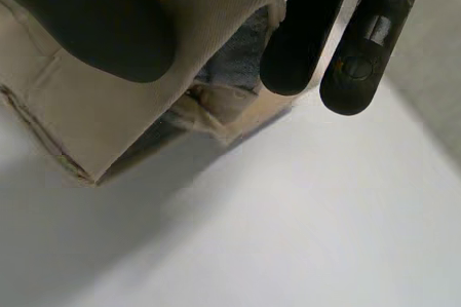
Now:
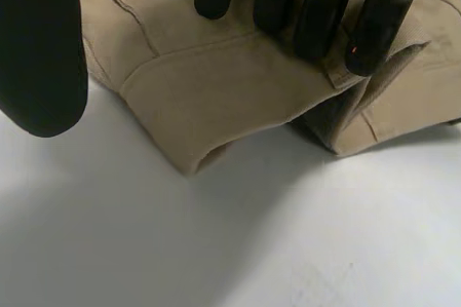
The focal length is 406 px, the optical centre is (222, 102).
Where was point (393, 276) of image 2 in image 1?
[231, 229]
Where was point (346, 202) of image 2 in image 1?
[214, 180]
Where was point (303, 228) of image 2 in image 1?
[177, 195]
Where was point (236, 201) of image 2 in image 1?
[136, 175]
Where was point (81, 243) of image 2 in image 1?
[36, 196]
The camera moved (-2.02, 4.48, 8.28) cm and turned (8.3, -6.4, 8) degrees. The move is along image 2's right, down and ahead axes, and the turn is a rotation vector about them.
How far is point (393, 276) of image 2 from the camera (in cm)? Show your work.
In image 1: (231, 229)
Lens distortion: small
Corrected for the turn = (231, 229) rotated by (-8.3, 6.4, -8) degrees = (302, 293)
Disparity in x = 302 - 393 = -91 px
Pixels from centre = 302 - 222 = 80 px
Depth = (focal length * move right - pixels from centre * move ahead) / disparity = (406 * (-2.02) - 80 * 8.28) / (-91) = (-820.12 - 662.4) / (-91) = -1482.52 / (-91) = 16.3 cm
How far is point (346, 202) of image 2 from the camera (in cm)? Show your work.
In image 1: (214, 180)
Lens distortion: small
Corrected for the turn = (214, 180) rotated by (-8.3, 6.4, -8) degrees = (276, 241)
Disparity in x = 276 - 346 = -70 px
Pixels from centre = 276 - 222 = 54 px
Depth = (focal length * move right - pixels from centre * move ahead) / disparity = (406 * (-2.02) - 54 * 8.28) / (-70) = (-820.12 - 447.12) / (-70) = -1267.24 / (-70) = 18.1 cm
